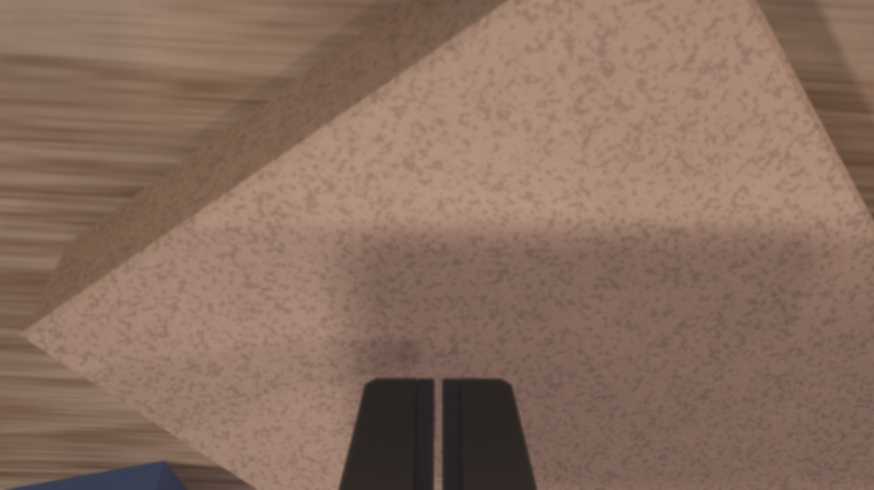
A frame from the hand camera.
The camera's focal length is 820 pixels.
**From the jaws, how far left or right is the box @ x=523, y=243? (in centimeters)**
right by 1.0

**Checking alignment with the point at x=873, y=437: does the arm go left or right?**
right

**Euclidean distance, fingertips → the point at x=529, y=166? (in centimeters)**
3.0

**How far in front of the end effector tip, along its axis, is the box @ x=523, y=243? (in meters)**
0.009

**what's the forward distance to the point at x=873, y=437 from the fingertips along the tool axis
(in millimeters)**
10

